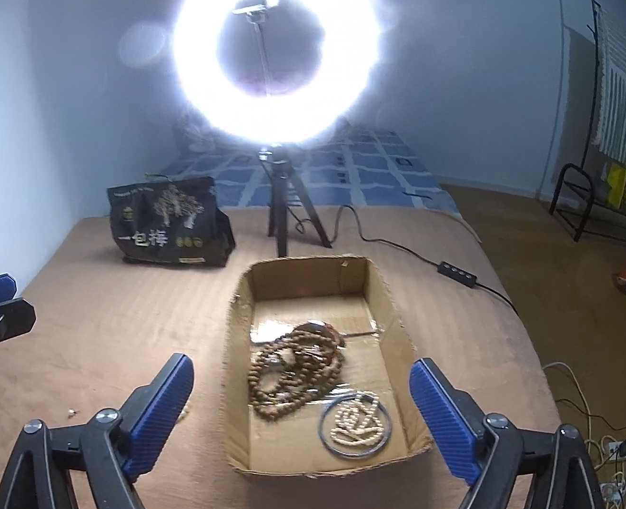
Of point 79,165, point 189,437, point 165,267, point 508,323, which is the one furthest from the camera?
point 79,165

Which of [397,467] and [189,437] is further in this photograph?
[189,437]

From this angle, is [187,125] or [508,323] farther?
[187,125]

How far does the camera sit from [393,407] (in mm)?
265

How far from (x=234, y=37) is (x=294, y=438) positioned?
492 mm

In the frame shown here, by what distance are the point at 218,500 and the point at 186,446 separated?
67 millimetres

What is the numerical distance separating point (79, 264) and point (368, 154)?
1001mm

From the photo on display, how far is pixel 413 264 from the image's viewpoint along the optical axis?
475 mm

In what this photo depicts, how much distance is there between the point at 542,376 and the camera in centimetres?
28.0

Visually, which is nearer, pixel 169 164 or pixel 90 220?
pixel 90 220

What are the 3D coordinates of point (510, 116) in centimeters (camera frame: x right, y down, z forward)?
(122.7, -87.6, 136.1)

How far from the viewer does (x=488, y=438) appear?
5.8 cm

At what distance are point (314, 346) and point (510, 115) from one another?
6.192ft

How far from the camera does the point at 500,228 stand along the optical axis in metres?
1.273

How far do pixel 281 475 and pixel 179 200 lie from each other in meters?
0.416

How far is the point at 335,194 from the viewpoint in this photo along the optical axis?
2.420 ft

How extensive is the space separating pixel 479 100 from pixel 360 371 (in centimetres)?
174.5

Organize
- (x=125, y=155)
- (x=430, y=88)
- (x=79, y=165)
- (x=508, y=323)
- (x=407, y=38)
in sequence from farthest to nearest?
(x=430, y=88)
(x=407, y=38)
(x=125, y=155)
(x=79, y=165)
(x=508, y=323)

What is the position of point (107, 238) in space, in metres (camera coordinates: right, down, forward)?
(-0.488, -0.048, 0.575)

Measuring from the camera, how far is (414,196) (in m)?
0.737

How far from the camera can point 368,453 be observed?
223 mm

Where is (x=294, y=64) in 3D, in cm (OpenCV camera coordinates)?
(-2.0, -24.6, 32.1)

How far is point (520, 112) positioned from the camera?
1328 mm
